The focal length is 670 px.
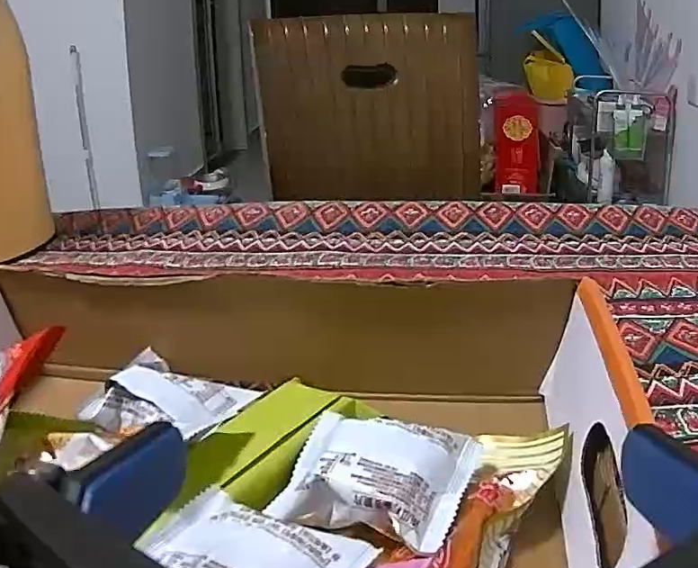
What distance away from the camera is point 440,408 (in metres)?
0.326

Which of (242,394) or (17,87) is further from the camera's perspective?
(17,87)

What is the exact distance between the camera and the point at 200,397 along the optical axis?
0.303 meters

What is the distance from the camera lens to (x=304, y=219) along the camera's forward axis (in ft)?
1.947

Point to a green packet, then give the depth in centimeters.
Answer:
(273, 428), 28.0 centimeters

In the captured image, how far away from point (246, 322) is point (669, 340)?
25.0 cm

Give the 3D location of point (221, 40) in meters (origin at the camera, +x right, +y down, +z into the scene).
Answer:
(-0.759, -1.403, 3.676)

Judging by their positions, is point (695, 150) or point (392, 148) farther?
point (695, 150)

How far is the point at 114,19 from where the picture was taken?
8.219 ft

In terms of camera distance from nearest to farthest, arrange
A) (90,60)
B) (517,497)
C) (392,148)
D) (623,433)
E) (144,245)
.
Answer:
(623,433)
(517,497)
(144,245)
(392,148)
(90,60)

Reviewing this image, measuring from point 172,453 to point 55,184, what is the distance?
10.020 feet

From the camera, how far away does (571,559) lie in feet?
0.734

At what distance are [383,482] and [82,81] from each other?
2818 mm

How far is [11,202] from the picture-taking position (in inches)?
21.44

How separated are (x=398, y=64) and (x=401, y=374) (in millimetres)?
886

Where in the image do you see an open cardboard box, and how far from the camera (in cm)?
[296, 333], 32.9 cm

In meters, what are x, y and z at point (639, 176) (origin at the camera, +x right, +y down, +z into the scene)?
(0.892, -0.331, 1.915)

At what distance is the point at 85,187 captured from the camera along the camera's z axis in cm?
281.9

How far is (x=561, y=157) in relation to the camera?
2.058 meters
